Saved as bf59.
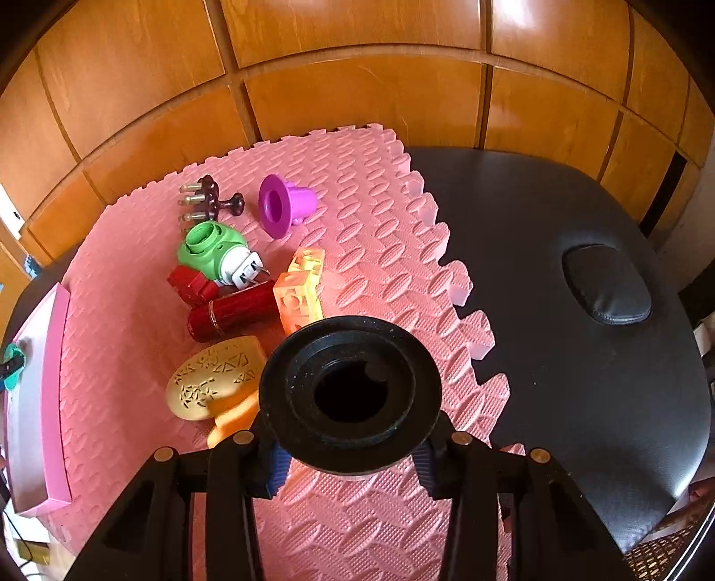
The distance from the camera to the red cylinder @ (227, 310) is 0.168m.
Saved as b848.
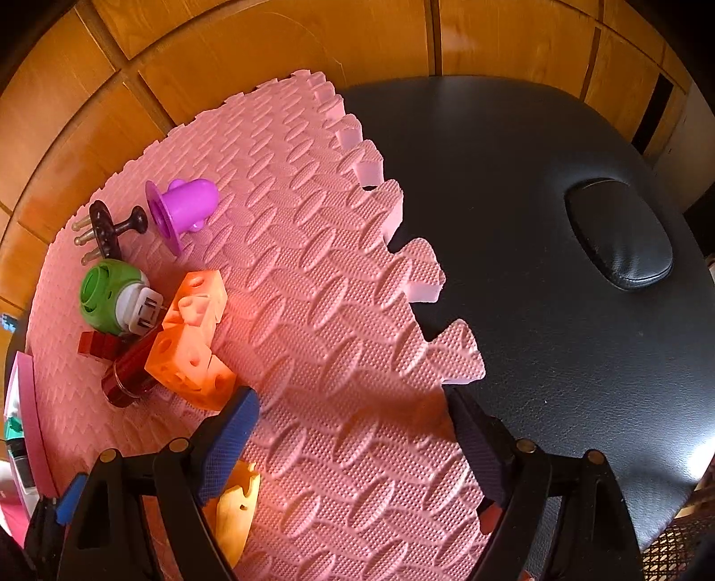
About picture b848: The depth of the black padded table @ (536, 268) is 0.138m.
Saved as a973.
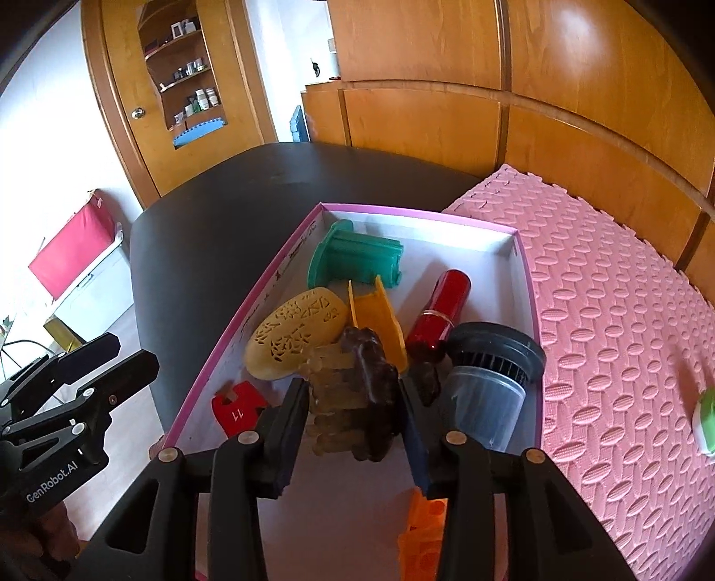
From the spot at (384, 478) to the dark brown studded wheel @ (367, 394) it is 0.064m.
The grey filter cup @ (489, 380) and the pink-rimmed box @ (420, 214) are 0.164m apart.
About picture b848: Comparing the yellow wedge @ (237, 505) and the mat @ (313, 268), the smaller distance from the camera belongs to the yellow wedge.
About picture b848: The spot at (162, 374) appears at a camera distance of 0.090m.
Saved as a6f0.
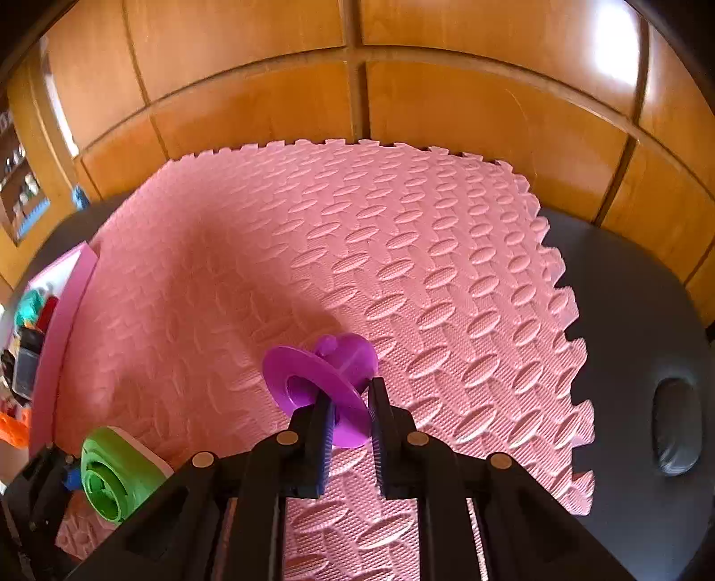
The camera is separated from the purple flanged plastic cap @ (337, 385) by 0.090m.
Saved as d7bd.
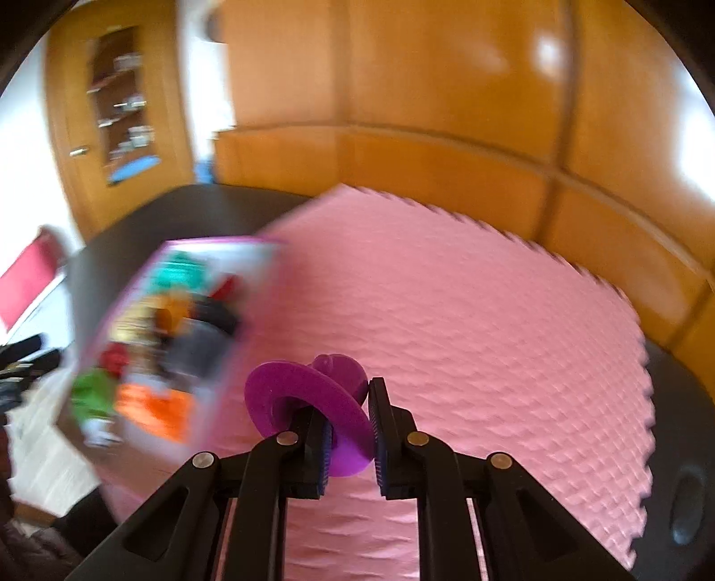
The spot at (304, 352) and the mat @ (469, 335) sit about 0.160m from each other.
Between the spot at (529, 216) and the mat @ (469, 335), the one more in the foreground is the mat @ (469, 335).
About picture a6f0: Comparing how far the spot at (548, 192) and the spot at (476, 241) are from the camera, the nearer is the spot at (476, 241).
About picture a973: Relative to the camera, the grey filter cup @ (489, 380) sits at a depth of 0.109m.
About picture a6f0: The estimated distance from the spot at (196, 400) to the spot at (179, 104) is 0.467m.
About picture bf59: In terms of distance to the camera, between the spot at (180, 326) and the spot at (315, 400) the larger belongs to the spot at (180, 326).
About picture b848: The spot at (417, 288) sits 0.126m from the camera.
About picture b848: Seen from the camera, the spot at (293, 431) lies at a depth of 0.111m.
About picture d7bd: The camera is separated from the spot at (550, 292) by 0.296m.
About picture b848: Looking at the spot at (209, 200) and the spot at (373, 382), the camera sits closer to the spot at (373, 382).
